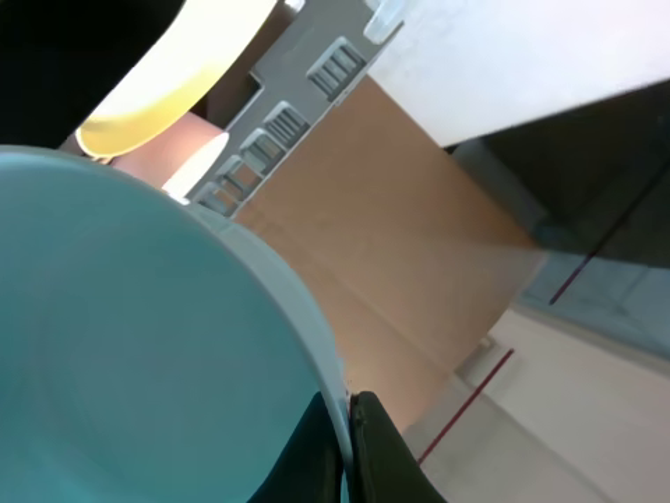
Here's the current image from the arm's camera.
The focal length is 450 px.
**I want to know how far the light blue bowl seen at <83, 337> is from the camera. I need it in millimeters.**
128

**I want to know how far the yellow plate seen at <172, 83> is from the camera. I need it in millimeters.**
322

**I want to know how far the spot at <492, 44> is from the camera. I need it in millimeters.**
665

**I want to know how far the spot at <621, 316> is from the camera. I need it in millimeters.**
1738

